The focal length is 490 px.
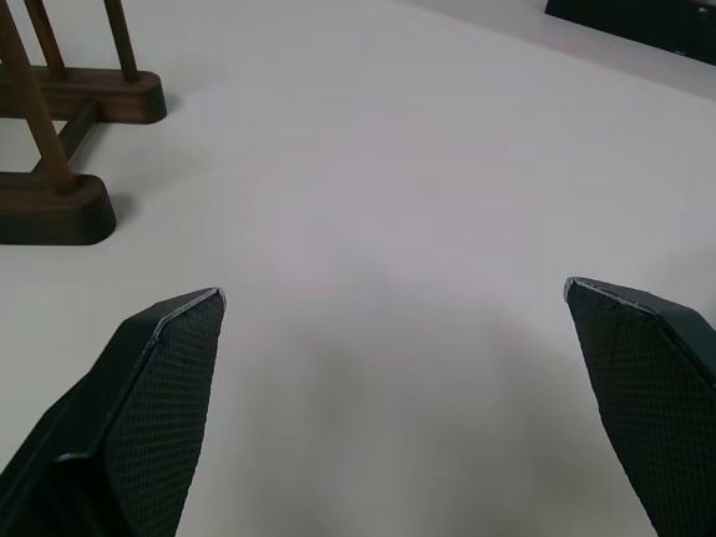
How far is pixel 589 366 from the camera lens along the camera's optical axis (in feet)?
0.31

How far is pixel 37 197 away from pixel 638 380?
19.9cm

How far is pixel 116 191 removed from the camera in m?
0.22

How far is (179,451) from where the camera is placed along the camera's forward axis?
0.08 meters

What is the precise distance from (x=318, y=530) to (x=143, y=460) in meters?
0.07

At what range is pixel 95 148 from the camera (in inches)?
9.70

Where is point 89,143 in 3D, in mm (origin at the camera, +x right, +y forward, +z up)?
(-138, 249, 64)

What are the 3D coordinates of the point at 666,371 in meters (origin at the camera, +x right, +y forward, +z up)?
(0.044, 0.070, -0.015)

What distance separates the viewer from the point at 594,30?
455 mm

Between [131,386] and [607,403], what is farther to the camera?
[607,403]

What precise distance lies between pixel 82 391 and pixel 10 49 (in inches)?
6.02

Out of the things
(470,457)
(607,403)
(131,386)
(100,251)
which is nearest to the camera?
(131,386)

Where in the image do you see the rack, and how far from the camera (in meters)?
(37,209), 0.178 meters

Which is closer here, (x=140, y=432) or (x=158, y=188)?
(x=140, y=432)

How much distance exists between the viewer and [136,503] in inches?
2.44

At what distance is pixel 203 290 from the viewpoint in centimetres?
9.5

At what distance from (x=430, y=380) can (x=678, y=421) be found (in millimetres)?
86

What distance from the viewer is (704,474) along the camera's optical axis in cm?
6.3
